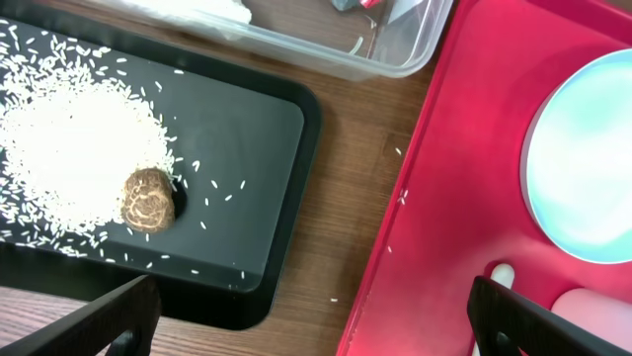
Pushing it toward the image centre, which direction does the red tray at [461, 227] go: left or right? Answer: left
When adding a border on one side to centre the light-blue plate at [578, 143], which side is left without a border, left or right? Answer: left
